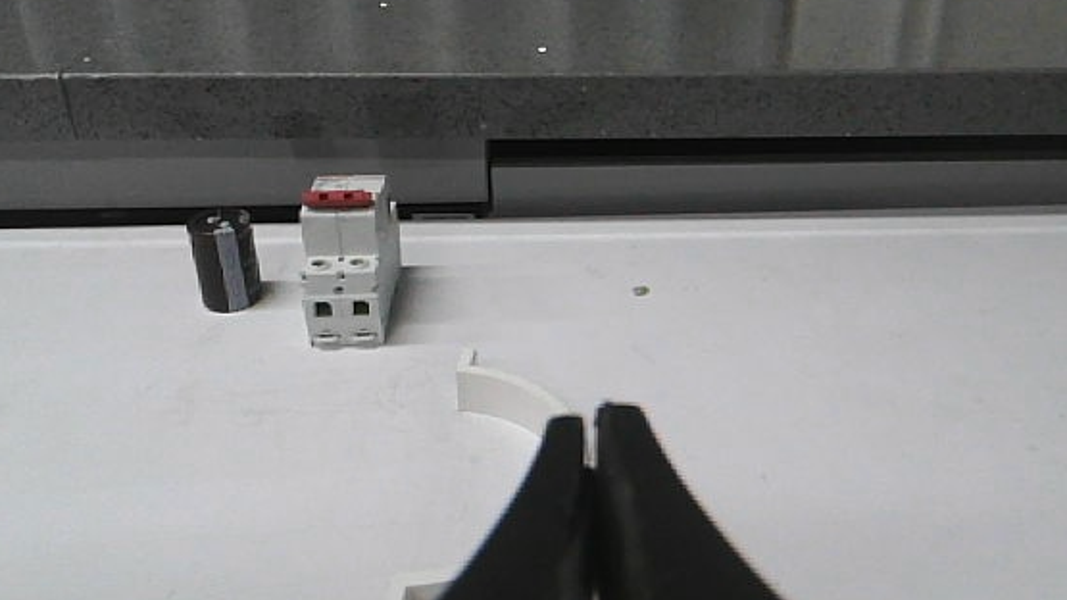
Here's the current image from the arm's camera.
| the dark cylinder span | 51 millimetres. |
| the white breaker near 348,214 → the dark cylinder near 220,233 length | 76 millimetres. |
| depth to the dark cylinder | 466 millimetres. |
